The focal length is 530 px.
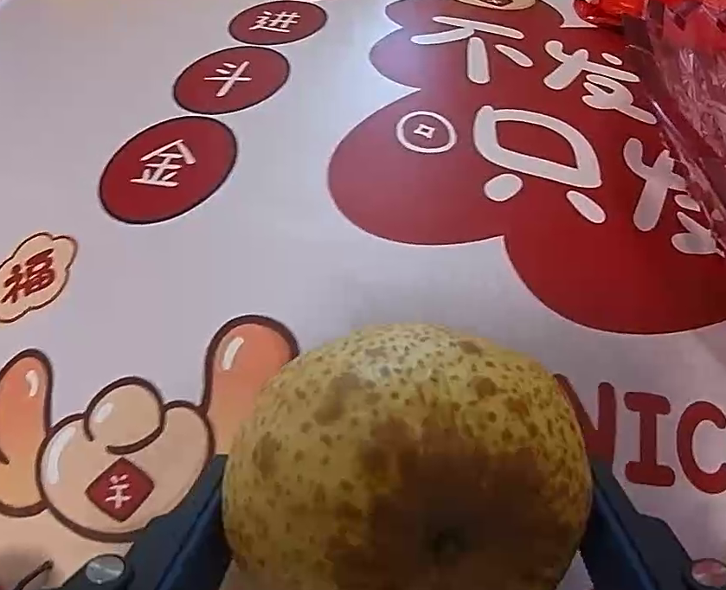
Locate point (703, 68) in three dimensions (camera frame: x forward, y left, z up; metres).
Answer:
(0.202, -0.161, 0.113)

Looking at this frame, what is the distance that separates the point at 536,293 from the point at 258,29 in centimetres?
21.3

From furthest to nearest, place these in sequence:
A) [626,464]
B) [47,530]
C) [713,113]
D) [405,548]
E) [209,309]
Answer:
[713,113]
[209,309]
[626,464]
[47,530]
[405,548]

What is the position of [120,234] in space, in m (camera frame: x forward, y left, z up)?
(0.174, 0.086, 0.022)

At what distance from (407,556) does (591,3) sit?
376 mm

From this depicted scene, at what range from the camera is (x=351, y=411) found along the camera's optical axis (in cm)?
7.8

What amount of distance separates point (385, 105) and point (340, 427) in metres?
0.182

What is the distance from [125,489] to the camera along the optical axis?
123 mm

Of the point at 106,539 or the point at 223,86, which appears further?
the point at 223,86

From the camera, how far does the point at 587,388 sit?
14.8 centimetres

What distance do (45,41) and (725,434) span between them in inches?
15.97

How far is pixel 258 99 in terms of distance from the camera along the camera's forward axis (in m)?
0.224

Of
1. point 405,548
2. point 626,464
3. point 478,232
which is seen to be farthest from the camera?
point 478,232

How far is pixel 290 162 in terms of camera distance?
199mm

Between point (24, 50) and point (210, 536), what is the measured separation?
33.0cm

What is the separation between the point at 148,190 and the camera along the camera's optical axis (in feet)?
0.615

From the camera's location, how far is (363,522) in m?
0.071

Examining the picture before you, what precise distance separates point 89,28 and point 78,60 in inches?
1.84

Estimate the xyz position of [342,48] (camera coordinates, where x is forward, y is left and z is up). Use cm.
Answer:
(25.7, 1.2, 12.9)

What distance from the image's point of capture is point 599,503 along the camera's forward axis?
0.089 m

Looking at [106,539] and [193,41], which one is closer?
[106,539]

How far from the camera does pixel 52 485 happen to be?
12.1 centimetres

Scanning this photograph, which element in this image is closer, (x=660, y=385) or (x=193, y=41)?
(x=660, y=385)
